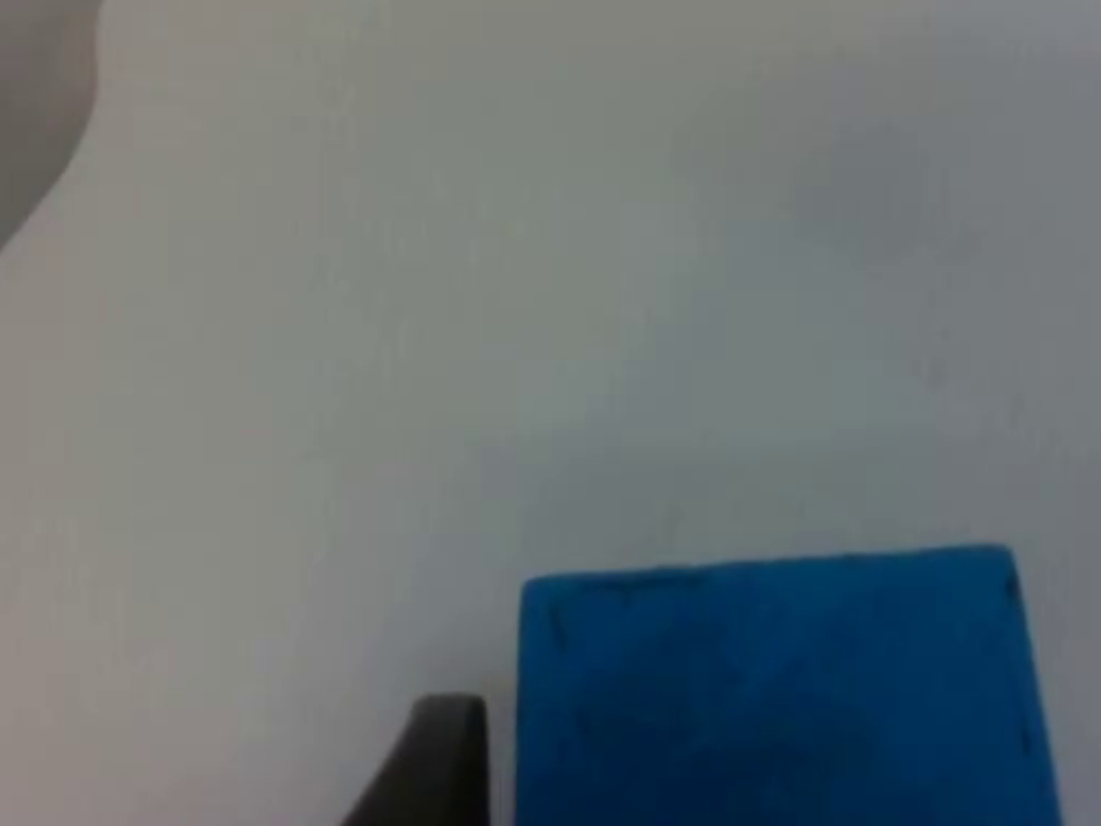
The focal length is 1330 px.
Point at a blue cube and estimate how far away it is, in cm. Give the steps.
Position in the image: (790, 733)
Edge pixels: (517, 731), (1047, 731)
Apparent size = 1047 - 517 = 530 px
Real size ~ 4.7 cm
Distance = focal length * real size / apparent size = 1330 * 4.7 / 530 = 11.8 cm
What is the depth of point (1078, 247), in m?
0.20
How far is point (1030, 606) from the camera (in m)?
0.17
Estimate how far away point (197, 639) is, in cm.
20.3
